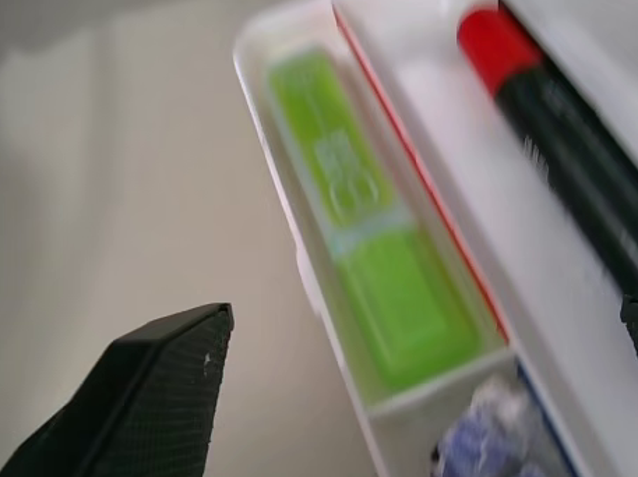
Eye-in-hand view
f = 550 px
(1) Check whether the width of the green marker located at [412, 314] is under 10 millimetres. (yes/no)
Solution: no
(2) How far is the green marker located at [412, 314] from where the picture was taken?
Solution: 139 millimetres from the camera.
